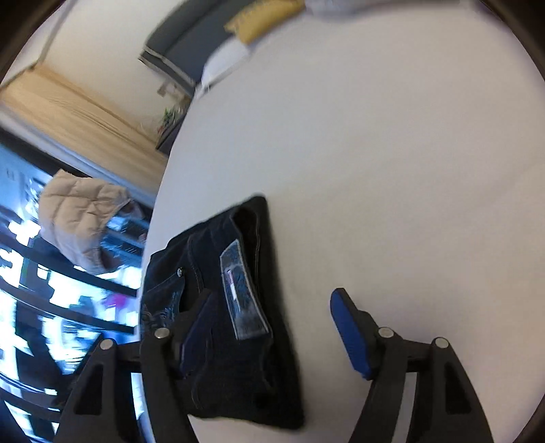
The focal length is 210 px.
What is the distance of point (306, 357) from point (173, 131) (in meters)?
2.080

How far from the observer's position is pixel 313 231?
186 millimetres

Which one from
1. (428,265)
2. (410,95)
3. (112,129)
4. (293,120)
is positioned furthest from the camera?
(112,129)

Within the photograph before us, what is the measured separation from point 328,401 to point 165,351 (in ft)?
0.408

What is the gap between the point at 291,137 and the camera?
0.849 ft

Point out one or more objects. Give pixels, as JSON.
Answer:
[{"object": "pants", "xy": [238, 306]}, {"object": "beige puffer jacket", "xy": [78, 218]}]

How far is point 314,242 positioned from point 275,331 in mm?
82

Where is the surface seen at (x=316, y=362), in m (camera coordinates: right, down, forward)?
(0.032, 0.096, 0.137)

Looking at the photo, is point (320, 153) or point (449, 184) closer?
point (449, 184)

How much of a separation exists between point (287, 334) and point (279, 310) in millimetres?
23

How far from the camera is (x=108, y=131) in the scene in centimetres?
132.3

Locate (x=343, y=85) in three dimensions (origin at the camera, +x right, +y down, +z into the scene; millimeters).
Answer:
(100, -221, 238)

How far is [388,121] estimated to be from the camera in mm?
173

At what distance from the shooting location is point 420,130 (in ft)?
0.482

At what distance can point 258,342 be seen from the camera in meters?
0.150

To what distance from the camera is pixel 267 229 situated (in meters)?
0.216

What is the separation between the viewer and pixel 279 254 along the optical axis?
0.198 metres

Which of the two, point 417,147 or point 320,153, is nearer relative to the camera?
point 417,147
